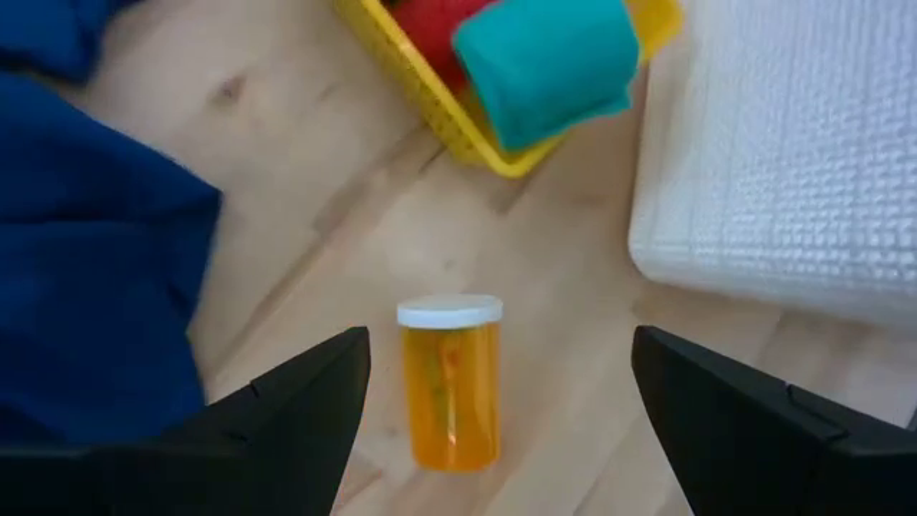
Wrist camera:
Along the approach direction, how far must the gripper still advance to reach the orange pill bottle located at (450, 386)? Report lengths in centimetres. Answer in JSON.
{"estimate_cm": 6.4}
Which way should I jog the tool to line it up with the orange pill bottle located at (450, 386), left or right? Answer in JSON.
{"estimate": "left"}
